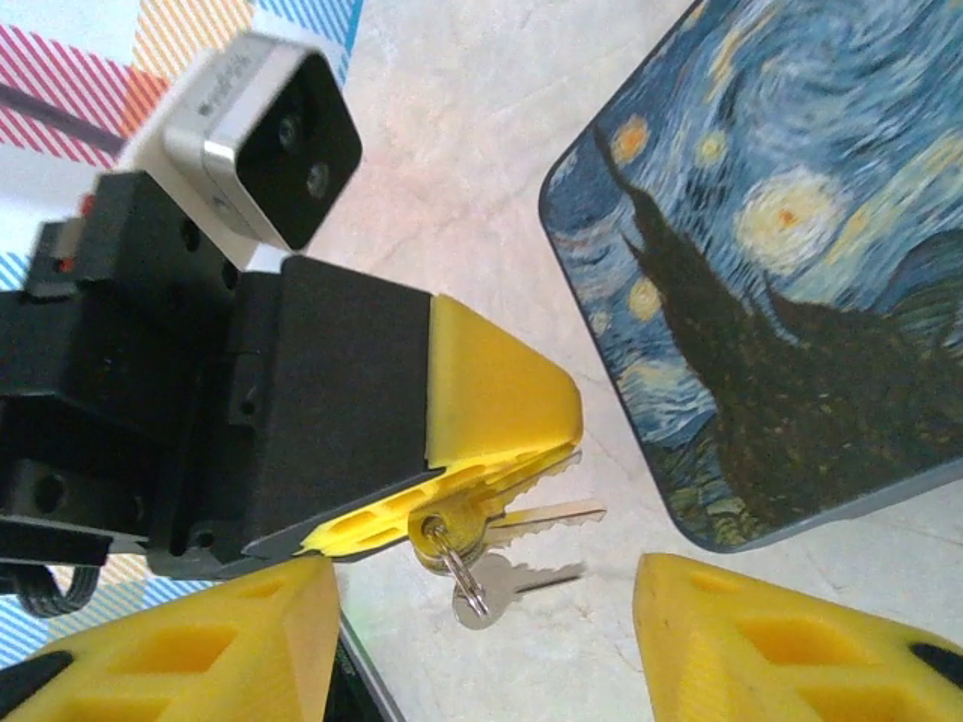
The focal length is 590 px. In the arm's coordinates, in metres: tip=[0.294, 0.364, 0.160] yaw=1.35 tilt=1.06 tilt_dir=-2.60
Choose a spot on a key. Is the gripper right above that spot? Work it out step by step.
Key: at (542, 519)
Spot straight below the gripper: (725, 554)
Offset right in the picture ≈ -0.024 m
Offset up in the picture ≈ 0.008 m
Picture right, in the arm's axes = (cos(yaw), sin(yaw)) = (cos(1.35), sin(1.35)) = (0.219, 0.976)
Picture up, in the arm's axes = (-sin(yaw), cos(yaw)) = (-0.976, 0.219)
Move = offset right * picture right + offset up * picture up = -0.024 * (0.219, 0.976) + 0.008 * (-0.976, 0.219) = (-0.013, -0.022) m
Target = tip + move = (0.294, 0.364) + (-0.013, -0.022) = (0.281, 0.342) m
Distance to move = sqrt((-0.013)^2 + (-0.022)^2) = 0.026 m
Lined up (within 0.02 m)? 0.026 >= 0.02, so no
